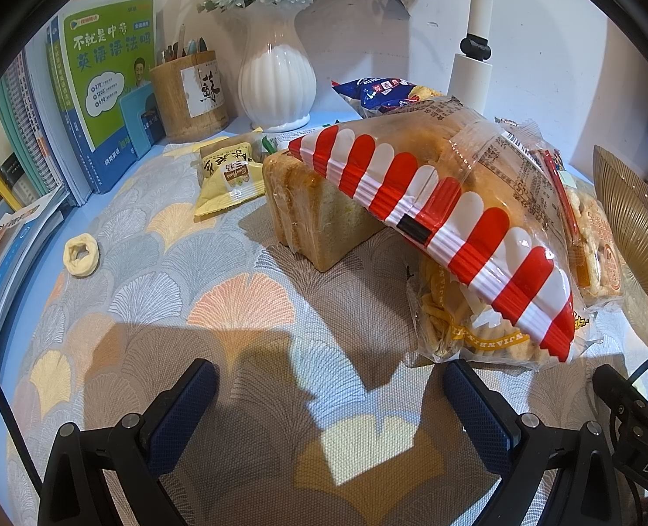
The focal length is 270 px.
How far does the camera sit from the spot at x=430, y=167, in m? 0.059 metres.
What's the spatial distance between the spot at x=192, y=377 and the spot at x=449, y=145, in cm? 10.9 centimetres.
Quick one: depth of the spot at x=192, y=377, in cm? 8.2 centimetres.
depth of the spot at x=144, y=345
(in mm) 106 millimetres.
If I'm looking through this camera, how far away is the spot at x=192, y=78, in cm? 23.8 centimetres.
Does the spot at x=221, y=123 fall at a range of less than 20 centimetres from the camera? No.
